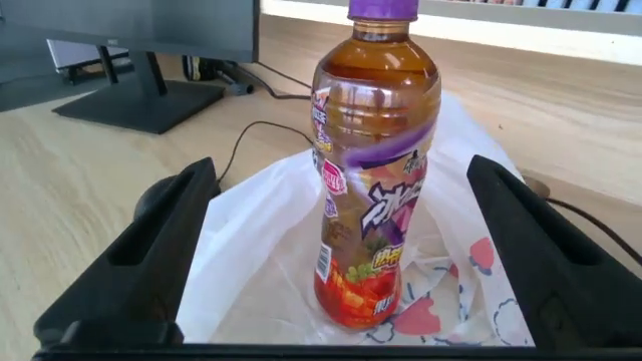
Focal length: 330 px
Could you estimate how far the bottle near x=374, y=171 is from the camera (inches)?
around 6.0 in
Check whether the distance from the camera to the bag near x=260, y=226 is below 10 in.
yes
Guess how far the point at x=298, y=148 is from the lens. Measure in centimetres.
around 41.4 cm
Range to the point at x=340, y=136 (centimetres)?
around 14.8 cm
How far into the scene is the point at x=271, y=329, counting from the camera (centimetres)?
around 20.4 cm
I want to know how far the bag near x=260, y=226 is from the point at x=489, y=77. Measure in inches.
around 11.6 in
